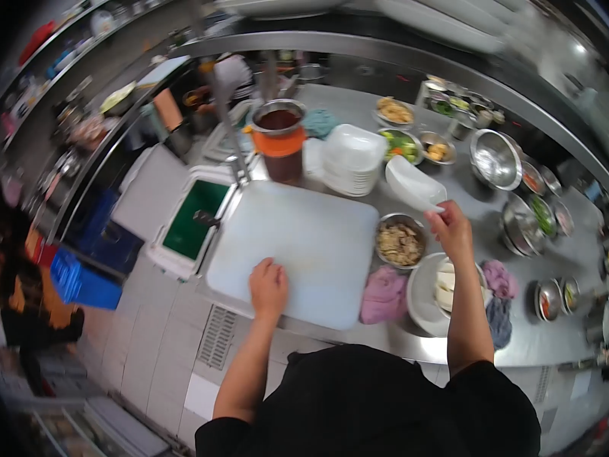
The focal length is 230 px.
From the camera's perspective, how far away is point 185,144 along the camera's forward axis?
2.156 metres

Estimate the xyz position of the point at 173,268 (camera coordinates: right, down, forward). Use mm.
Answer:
(-504, 152, 785)

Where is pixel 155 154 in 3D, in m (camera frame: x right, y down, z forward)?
(-0.626, -0.306, 0.800)

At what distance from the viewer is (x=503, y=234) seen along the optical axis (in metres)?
0.557

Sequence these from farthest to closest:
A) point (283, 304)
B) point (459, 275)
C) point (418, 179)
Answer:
point (283, 304), point (418, 179), point (459, 275)

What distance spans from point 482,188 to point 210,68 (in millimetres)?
935

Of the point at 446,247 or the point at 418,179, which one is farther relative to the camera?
the point at 418,179

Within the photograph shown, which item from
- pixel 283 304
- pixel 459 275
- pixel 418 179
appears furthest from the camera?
pixel 283 304

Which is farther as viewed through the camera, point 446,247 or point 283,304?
point 283,304

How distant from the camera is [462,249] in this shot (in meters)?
0.342

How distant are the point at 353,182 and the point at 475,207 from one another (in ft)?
1.649

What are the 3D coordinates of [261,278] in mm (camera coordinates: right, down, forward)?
(-97, 109, 506)

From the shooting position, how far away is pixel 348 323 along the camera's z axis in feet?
1.939

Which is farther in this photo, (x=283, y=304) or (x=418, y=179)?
(x=283, y=304)

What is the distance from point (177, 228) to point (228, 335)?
752 millimetres

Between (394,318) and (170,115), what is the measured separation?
1980mm

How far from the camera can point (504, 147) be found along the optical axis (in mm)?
624

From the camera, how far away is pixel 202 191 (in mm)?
1066

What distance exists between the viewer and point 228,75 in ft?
4.757

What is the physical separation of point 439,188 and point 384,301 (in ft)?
0.967

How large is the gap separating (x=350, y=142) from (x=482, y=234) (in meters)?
0.534

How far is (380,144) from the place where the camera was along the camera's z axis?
22.01 inches

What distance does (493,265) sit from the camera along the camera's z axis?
0.550 m
